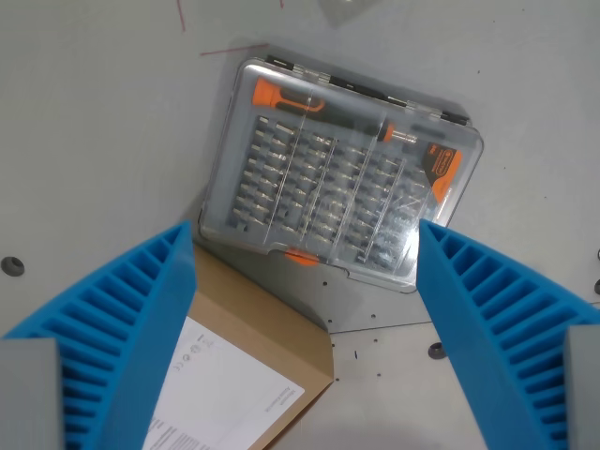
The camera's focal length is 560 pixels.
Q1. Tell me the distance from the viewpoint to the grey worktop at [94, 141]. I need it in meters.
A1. About 0.404 meters.

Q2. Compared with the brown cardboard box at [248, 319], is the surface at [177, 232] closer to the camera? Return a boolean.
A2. True

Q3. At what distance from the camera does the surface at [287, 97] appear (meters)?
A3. 0.374 meters, roughly.

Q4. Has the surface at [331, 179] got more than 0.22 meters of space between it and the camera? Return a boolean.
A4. True

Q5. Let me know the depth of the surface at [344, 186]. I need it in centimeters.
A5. It's about 39.9 centimeters away.

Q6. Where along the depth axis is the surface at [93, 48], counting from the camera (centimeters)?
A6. 37.8 centimeters, roughly.

